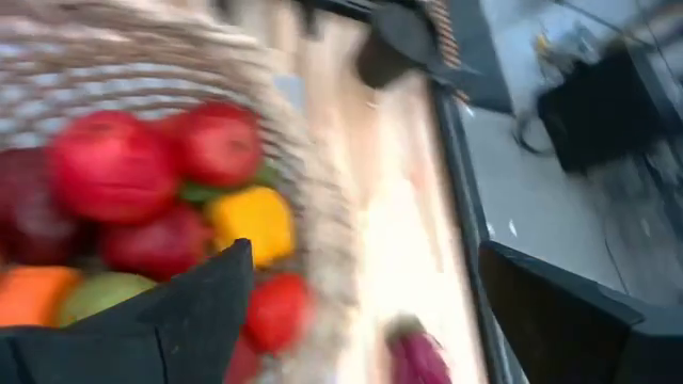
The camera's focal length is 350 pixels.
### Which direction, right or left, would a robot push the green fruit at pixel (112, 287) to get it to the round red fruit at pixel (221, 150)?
Right.

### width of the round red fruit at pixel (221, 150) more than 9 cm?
No.

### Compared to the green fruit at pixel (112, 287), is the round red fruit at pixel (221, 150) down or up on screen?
Up.

